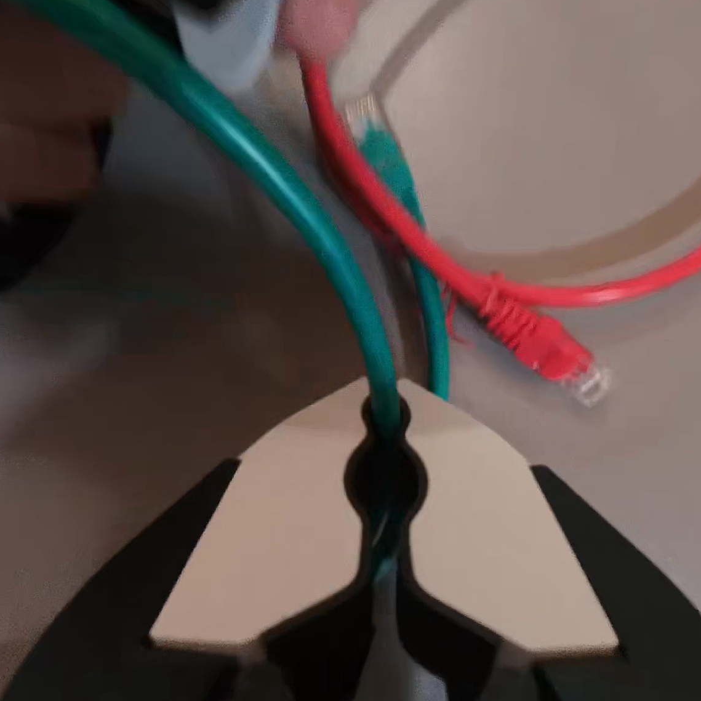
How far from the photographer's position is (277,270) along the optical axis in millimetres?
164

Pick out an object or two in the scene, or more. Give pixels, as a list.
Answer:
- green cord [239, 127]

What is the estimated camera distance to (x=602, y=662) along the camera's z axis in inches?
2.21

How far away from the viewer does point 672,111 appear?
15.6 centimetres

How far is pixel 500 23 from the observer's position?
6.72 inches

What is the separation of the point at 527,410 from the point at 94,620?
11.9 cm

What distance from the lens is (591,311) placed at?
0.147 m

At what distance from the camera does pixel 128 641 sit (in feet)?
0.205

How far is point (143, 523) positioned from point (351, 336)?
3.41 inches

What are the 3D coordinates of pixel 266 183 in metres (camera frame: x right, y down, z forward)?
(-0.013, -0.026, 0.086)

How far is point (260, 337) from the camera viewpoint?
16.0cm

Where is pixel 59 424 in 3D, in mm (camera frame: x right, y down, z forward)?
(-91, 25, 164)

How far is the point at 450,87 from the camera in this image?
0.553 feet
